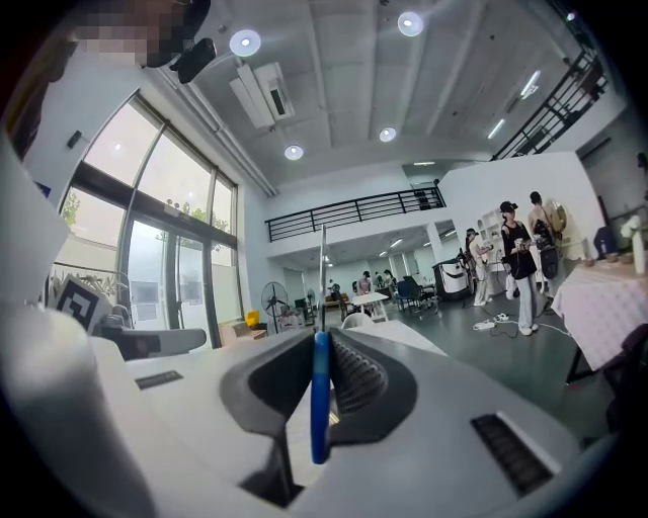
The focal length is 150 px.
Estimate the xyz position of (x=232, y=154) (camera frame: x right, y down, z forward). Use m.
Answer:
(-2.327, -2.530, 3.032)

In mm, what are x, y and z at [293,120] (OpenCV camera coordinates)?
(-955, -3926, 3529)

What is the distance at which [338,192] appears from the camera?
4690mm

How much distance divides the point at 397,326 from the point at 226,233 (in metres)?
3.75

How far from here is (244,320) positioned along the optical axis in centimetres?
321.9

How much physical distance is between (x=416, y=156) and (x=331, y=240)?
429.1 cm

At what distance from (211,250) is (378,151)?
5.79m

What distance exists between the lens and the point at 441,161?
427.1 cm

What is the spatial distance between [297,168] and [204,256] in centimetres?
424.1

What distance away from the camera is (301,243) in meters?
4.50

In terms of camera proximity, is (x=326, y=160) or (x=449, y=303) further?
(x=326, y=160)

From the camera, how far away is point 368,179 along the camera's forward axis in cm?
460.8

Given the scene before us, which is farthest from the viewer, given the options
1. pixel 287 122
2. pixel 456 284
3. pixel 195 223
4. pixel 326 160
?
pixel 326 160

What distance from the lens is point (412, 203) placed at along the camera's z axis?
4.35 meters

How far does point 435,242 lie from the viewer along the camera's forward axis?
12.723 ft

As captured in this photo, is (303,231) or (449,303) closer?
(449,303)

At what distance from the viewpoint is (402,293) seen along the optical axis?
3.47 meters

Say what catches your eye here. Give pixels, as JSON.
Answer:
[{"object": "blue handle", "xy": [319, 400]}]
